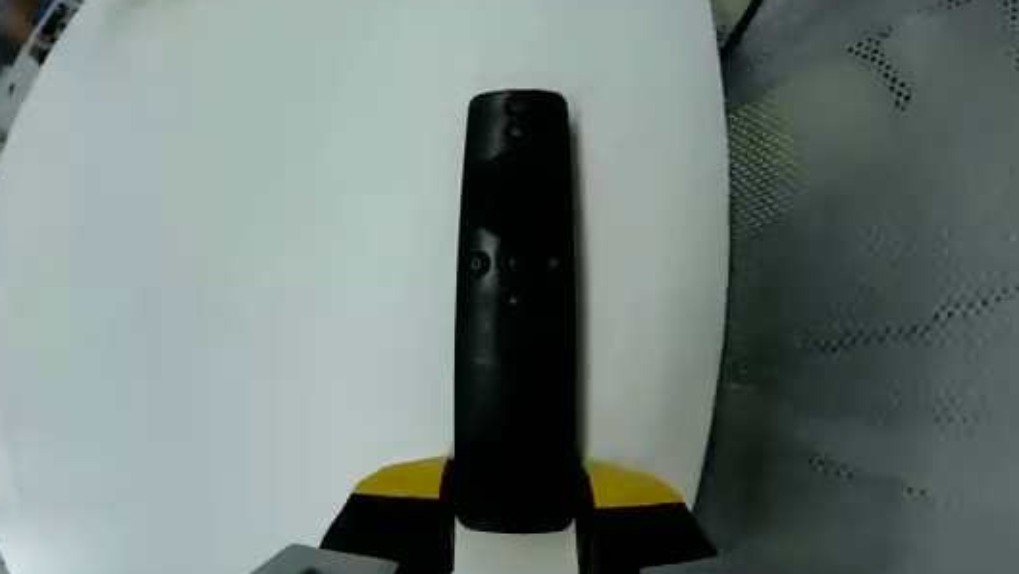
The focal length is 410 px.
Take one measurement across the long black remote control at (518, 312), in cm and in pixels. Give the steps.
Real size ~ 3.3 cm
Opposite edges: (457, 312), (574, 312)
Apparent size = 574 - 457 = 117 px
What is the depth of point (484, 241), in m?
0.116
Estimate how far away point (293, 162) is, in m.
0.158
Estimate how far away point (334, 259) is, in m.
0.146
